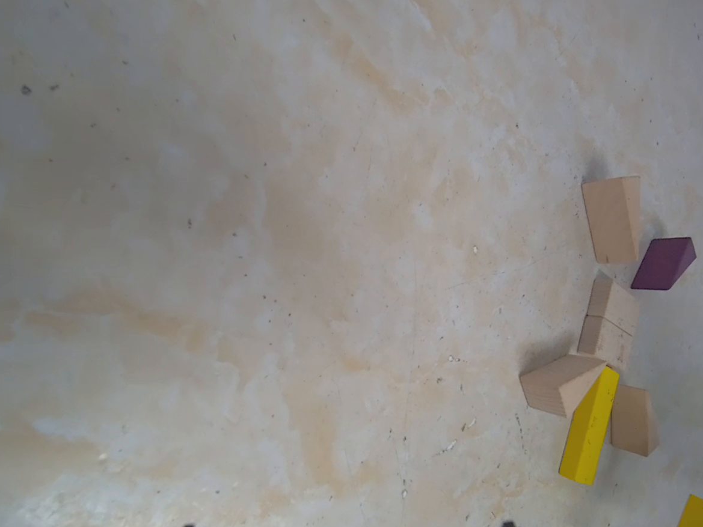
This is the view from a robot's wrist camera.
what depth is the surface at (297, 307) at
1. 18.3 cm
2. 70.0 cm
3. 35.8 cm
1. 18.3 cm
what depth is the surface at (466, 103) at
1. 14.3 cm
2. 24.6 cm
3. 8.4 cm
2. 24.6 cm
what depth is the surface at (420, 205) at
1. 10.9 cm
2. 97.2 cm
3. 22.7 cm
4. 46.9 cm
3. 22.7 cm
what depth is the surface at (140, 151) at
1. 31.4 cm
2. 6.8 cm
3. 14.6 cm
3. 14.6 cm
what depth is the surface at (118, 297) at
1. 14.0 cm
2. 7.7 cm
1. 14.0 cm
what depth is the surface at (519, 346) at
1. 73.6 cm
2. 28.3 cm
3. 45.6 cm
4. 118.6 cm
2. 28.3 cm
